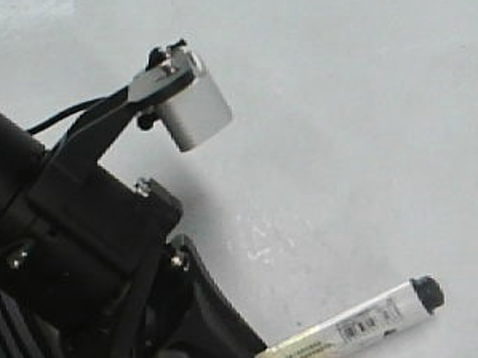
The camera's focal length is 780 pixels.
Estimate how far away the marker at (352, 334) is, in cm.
30.4
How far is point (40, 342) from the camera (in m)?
0.462
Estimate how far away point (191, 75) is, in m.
0.270
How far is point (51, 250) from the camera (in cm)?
27.6
